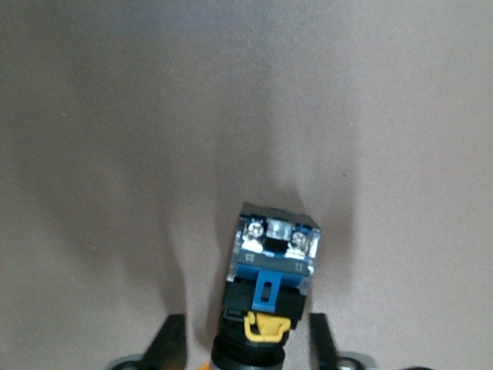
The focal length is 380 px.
Estimate the camera's range to the button at (268, 290).
A) 13 centimetres B) 7 centimetres
=> A
Vertical offset of the button at (268, 290) w.r.t. gripper axis, end-effector frame.
A) up 3 centimetres B) down 3 centimetres
=> A
lateral offset of the button at (268, 290) from the gripper fingers? Roughly is fine.
=> right 1 centimetre
